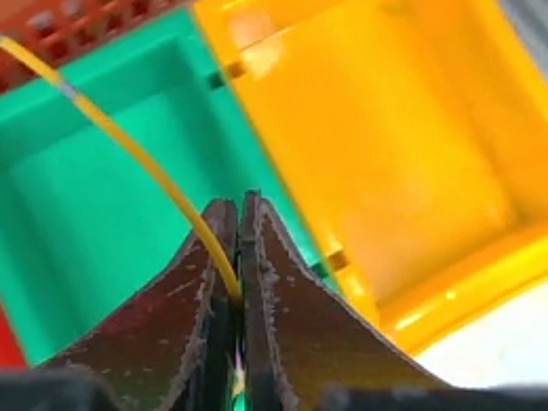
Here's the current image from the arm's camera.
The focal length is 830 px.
**Depth order question: does point (152, 325) come after point (468, 226) going away from the camera?**
No

**I need the actual distance from point (468, 226) to point (418, 186), not the on-screen one. I need it in centimeters.**
Around 3 cm

**How far does point (281, 98) lie from the point of view of this shot, in centimeters?**
Around 42 cm

**Can you estimate how far point (534, 304) is from point (281, 98), in centimeters?**
Around 16 cm

